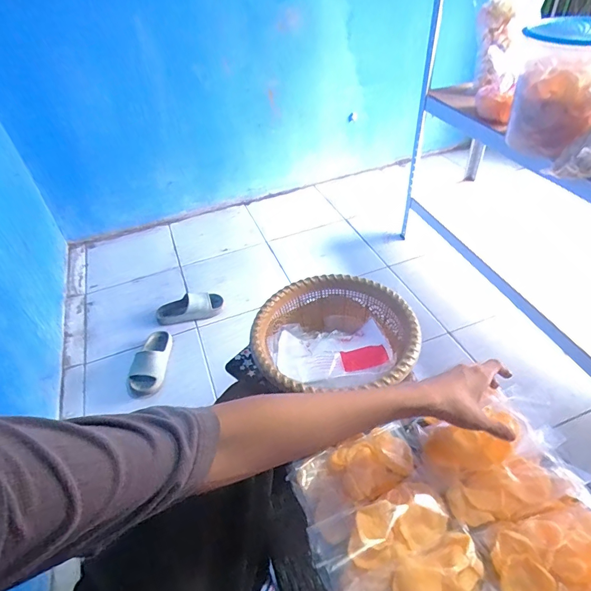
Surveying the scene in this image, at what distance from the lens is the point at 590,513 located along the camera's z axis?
1.692 ft

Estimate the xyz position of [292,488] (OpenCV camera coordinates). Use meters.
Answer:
(-0.004, 0.281, 0.586)

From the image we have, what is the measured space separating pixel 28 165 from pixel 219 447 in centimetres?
196.5

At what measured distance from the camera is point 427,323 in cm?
145.4

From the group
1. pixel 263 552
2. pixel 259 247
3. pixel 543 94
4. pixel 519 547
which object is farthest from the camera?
pixel 259 247

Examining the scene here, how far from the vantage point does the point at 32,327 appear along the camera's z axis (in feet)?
4.17

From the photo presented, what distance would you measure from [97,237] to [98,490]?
1.97 meters

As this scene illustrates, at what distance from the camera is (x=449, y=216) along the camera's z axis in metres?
2.09

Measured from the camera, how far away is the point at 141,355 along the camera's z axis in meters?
1.37

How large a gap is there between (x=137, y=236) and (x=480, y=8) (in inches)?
65.36

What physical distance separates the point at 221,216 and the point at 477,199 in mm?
1329

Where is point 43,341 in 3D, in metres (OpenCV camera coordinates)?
(-0.832, 0.152, 1.325)

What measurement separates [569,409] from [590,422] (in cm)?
5.8

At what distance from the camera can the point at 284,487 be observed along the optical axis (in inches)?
23.04

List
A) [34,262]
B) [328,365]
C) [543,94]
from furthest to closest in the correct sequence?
[34,262], [543,94], [328,365]

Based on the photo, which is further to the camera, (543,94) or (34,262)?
(34,262)

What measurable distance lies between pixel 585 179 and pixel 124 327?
4.955 ft

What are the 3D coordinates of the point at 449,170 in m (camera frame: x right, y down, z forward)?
(0.775, -0.631, 2.025)

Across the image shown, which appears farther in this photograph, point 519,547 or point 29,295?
point 29,295

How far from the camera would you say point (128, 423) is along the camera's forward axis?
304mm

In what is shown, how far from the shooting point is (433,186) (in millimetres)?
2056

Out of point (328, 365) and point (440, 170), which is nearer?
point (328, 365)

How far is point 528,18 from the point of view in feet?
4.03
